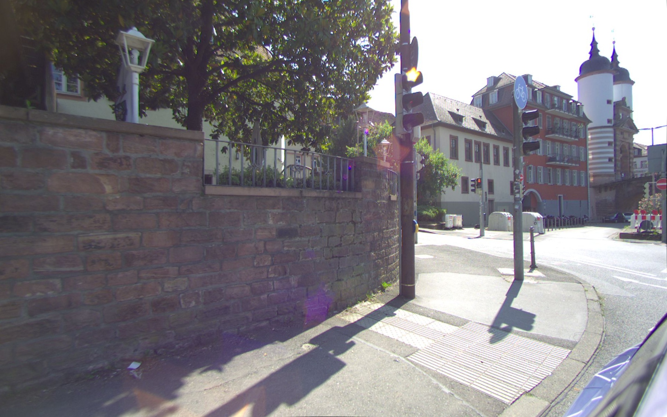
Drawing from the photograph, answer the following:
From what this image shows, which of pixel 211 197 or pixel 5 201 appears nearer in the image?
pixel 5 201

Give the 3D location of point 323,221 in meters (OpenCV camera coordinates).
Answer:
(-0.07, 0.20, 4.28)

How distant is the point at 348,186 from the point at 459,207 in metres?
32.6

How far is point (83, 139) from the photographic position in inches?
107

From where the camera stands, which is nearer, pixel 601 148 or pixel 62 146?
pixel 62 146

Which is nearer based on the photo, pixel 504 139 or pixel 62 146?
pixel 62 146

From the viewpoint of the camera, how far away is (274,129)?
10.6 m

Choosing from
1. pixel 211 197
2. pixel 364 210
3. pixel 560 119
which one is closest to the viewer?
pixel 211 197

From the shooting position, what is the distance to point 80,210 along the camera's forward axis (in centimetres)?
269

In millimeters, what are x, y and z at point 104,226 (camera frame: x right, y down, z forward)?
(-1812, 169, 2780)

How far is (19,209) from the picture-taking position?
2.45m

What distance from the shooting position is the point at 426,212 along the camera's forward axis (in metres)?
24.0

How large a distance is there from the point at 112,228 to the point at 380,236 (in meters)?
3.60

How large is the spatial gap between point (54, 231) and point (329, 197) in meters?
2.74

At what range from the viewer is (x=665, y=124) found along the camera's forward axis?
22869mm

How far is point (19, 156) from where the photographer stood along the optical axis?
246 cm

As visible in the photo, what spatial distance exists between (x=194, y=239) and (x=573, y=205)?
61.0m

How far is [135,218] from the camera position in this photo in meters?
2.95

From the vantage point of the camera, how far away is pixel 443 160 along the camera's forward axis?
28724 millimetres

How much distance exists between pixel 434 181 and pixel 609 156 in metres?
47.8

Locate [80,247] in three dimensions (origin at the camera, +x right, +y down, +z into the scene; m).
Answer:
(-1.94, 0.33, 2.69)

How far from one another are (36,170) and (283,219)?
7.10ft

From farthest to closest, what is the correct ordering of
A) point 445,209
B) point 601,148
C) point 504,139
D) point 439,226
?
point 601,148 → point 504,139 → point 445,209 → point 439,226
